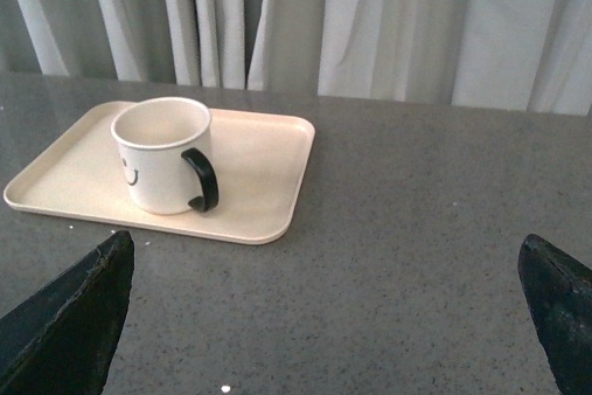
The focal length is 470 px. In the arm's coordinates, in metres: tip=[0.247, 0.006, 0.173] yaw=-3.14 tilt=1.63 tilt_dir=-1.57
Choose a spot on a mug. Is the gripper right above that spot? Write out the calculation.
Mug: at (161, 154)
Where the gripper would land: below the picture
Gap right in the picture ≈ -0.128 m
Gap up in the picture ≈ 0.290 m
Picture right, in the arm's axes = (cos(yaw), sin(yaw)) = (cos(-3.14), sin(-3.14)) = (-1.000, -0.002)
Picture up, in the arm's axes = (-sin(yaw), cos(yaw)) = (0.002, -1.000)
Move = gap right × picture right + gap up × picture up = -0.128 × (-1.000, -0.002) + 0.290 × (0.002, -1.000) = (0.129, -0.290) m
Goal = tip + move = (0.247, 0.006) + (0.129, -0.290) = (0.376, -0.284) m
Distance to move = √(0.129² + (-0.290)²) = 0.317 m
Lined up (within 0.02 m)? 0.317 ≥ 0.02, so no
